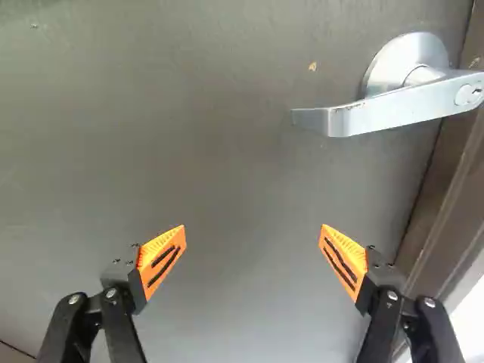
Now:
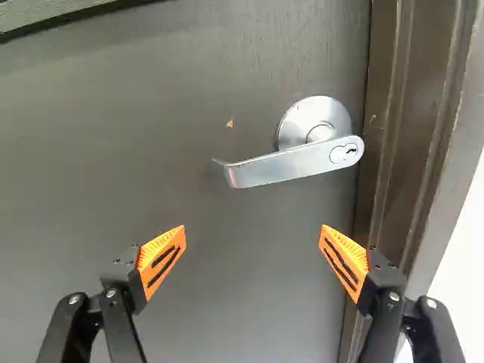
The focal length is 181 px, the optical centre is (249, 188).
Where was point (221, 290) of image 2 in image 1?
[275, 257]
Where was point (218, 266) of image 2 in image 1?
[275, 233]
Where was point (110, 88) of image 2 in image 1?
[182, 24]
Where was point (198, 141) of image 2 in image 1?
[274, 91]
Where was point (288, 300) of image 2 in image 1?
hidden
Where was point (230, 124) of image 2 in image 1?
[313, 67]
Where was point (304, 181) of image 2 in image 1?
[382, 138]
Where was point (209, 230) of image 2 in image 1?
[272, 194]
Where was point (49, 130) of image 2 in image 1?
[109, 80]
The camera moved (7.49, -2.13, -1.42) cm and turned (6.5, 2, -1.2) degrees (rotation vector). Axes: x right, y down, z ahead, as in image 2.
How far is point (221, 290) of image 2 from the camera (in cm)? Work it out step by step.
In image 1: (275, 257)
Lens distortion: small
Corrected for the turn = (275, 257) rotated by (-6.5, -2, 1.2) degrees = (268, 282)
Disparity in x = 268 - 221 = 47 px
Pixels from centre = 268 - 249 = 19 px
Depth = (focal length · move right - pixels from centre · move ahead) / disparity = (181 · 7.49 - 19 · (-1.42)) / 47 = (1355.69 - (-26.98)) / 47 = 1382.67 / 47 = 29.4 cm
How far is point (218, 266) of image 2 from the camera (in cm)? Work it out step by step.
In image 1: (275, 233)
Lens distortion: small
Corrected for the turn = (275, 233) rotated by (-6.5, -2, 1.2) degrees = (268, 256)
Disparity in x = 268 - 218 = 50 px
Pixels from centre = 268 - 249 = 19 px
Depth = (focal length · move right - pixels from centre · move ahead) / disparity = (181 · 7.49 - 19 · (-1.42)) / 50 = (1355.69 - (-26.98)) / 50 = 1382.67 / 50 = 27.7 cm
